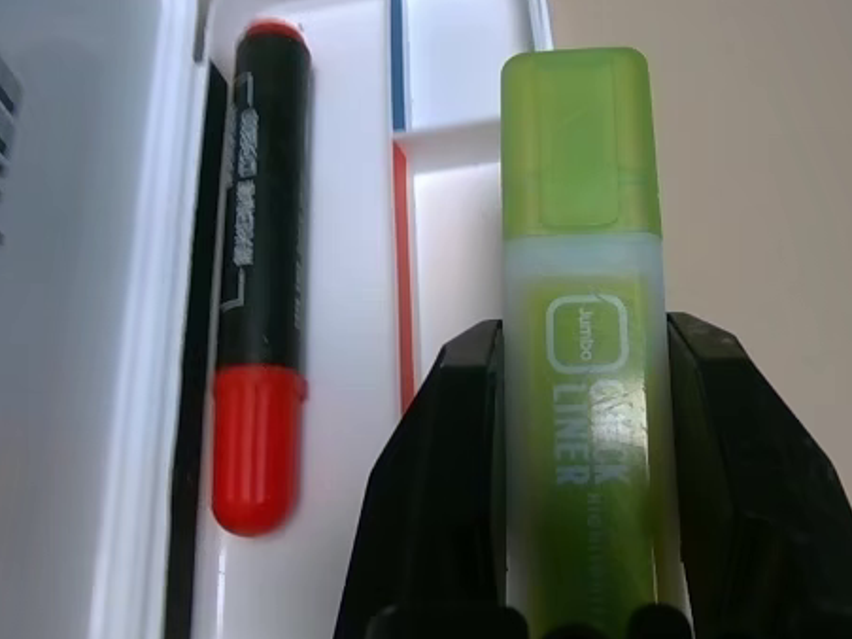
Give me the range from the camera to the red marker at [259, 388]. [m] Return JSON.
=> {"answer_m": 0.151}
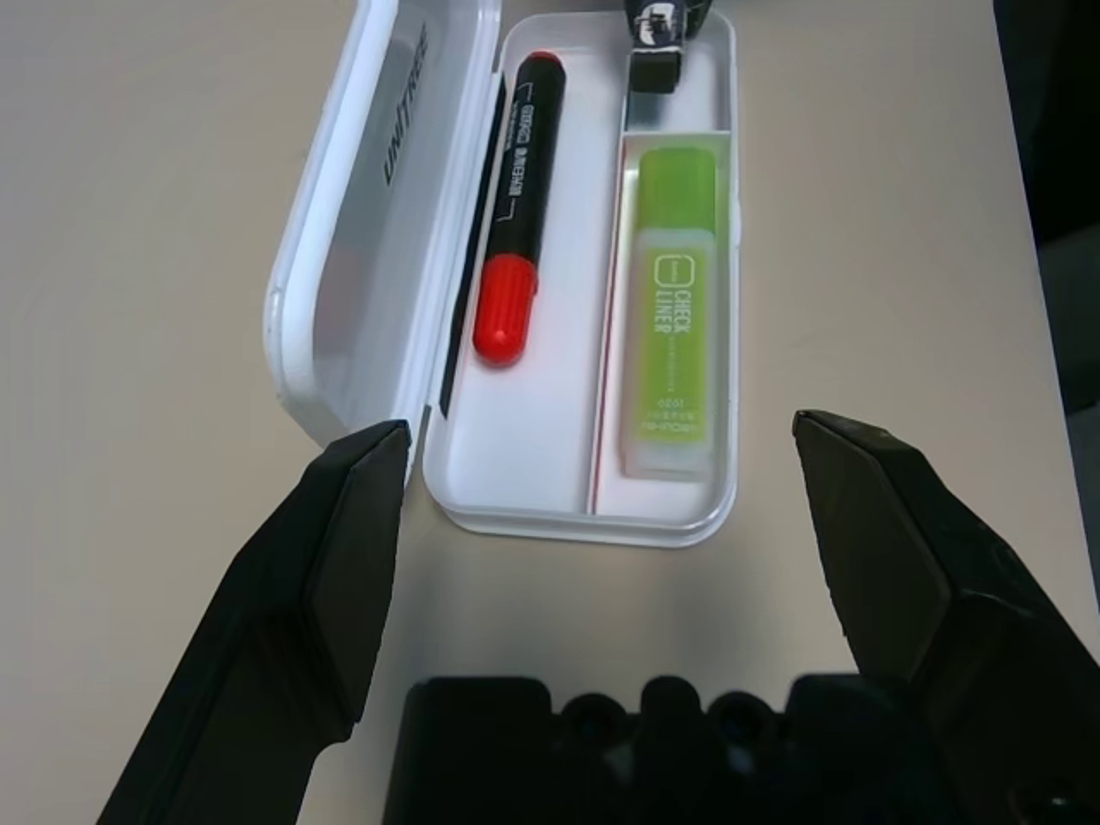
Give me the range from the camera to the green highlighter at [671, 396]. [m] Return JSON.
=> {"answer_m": 0.195}
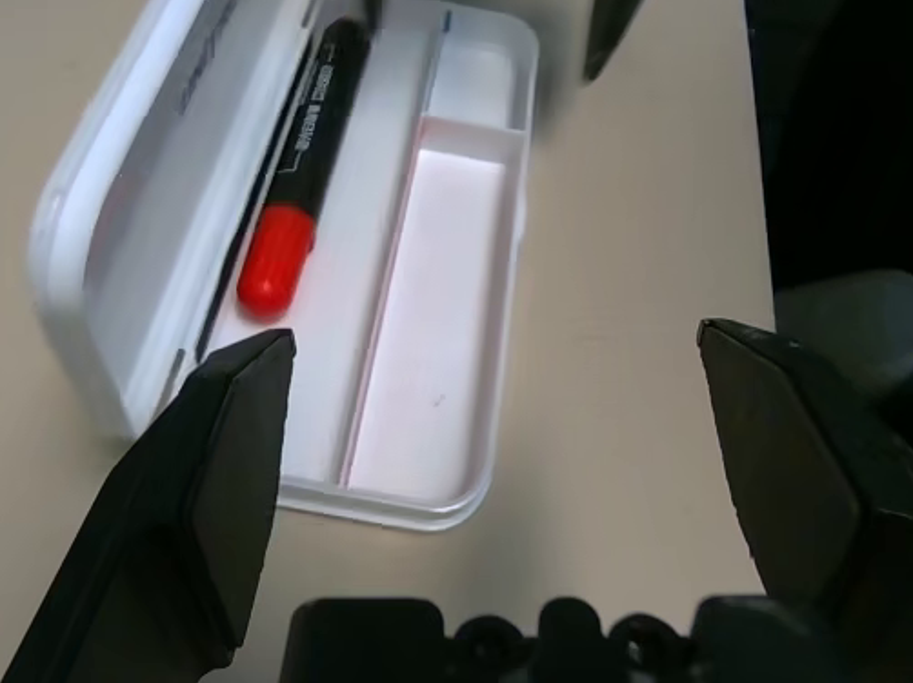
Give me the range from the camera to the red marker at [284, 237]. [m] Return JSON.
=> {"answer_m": 0.212}
